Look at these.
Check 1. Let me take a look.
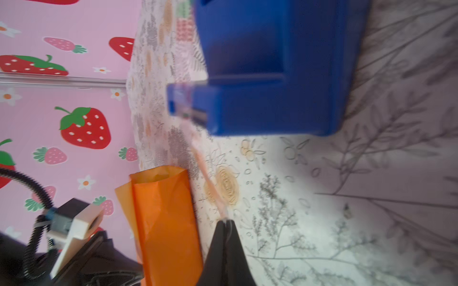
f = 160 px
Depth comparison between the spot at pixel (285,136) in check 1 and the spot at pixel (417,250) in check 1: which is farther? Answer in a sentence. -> The more distant is the spot at pixel (285,136) in check 1.
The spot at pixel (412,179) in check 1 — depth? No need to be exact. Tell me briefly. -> 0.06 m.
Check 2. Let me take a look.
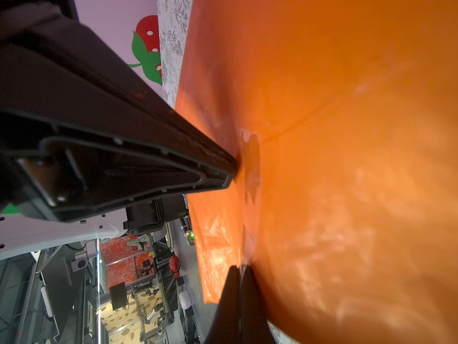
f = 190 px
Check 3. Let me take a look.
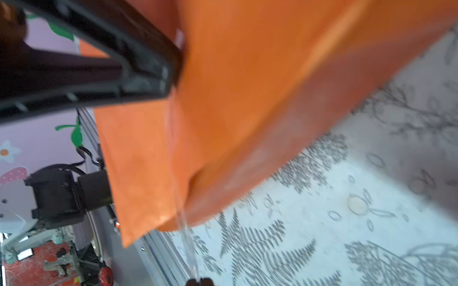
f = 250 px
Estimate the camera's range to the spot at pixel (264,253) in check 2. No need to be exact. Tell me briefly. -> Depth: 0.08 m.
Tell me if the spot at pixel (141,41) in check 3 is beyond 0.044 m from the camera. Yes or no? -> Yes.
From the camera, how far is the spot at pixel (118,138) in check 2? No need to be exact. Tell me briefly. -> About 0.06 m.
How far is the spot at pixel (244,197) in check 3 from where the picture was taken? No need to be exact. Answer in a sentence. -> I'd estimate 0.19 m.
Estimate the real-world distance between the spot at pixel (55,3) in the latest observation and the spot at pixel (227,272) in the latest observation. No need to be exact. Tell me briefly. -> Estimated: 0.22 m.
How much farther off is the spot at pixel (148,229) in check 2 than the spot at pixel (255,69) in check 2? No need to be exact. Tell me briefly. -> About 0.34 m further away.
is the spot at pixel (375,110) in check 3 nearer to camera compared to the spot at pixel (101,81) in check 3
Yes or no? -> No.
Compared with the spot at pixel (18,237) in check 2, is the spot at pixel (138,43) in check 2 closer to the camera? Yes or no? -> No.
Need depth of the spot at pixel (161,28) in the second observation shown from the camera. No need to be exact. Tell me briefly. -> Roughly 0.46 m from the viewpoint.
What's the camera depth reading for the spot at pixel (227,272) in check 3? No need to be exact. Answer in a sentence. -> The camera is 0.23 m from the spot at pixel (227,272) in check 3.
